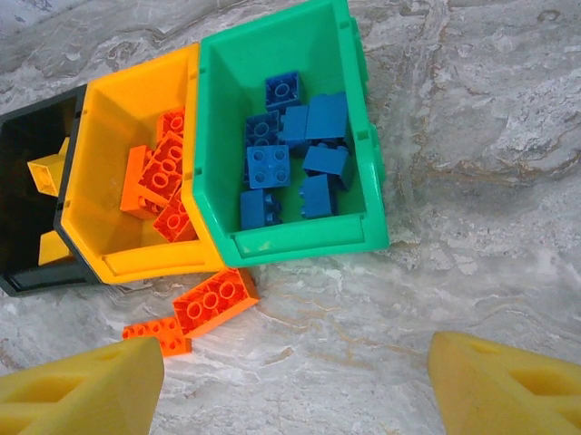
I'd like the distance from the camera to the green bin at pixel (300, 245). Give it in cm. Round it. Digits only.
25
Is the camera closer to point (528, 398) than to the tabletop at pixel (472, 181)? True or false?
true
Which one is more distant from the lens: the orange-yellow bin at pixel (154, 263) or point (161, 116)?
point (161, 116)
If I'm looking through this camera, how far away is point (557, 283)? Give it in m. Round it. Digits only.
0.22
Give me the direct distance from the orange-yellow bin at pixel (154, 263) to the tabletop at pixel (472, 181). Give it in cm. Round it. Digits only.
25
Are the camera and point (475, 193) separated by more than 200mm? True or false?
true
